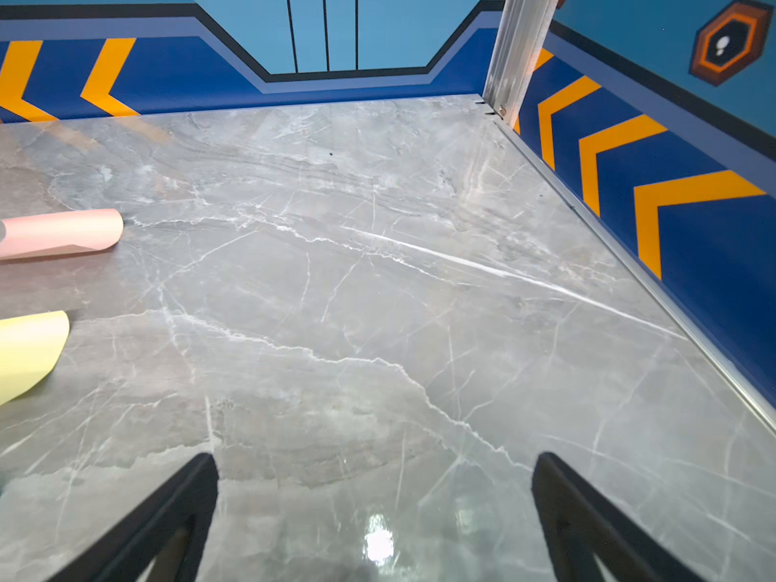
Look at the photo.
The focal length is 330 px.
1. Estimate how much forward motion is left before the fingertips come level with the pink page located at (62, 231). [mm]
About 146 millimetres along the axis.
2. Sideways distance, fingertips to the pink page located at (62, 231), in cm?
Estimate: 21.2 centimetres to the left.
